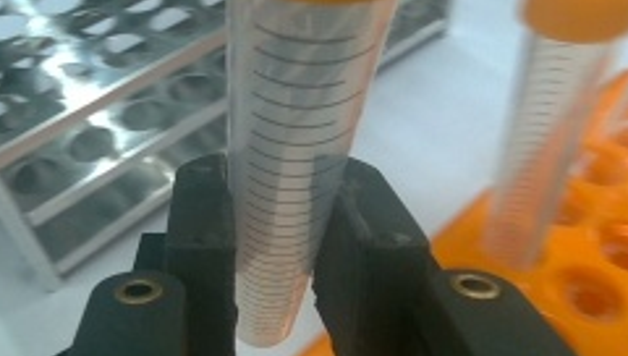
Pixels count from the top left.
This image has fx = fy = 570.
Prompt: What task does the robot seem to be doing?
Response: Moving a tube between racks.

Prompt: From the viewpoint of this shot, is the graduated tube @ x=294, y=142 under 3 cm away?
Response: no

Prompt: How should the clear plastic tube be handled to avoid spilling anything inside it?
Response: Keep it upright and grip gently.

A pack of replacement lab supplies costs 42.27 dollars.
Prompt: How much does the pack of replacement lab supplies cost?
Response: The pack costs 42.27 dollars.

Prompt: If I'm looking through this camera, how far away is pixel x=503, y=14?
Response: roughly 34 cm

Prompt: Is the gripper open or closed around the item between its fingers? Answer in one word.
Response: Closed

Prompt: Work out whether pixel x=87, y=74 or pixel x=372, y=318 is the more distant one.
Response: pixel x=87, y=74

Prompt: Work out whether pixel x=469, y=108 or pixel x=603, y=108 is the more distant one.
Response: pixel x=469, y=108

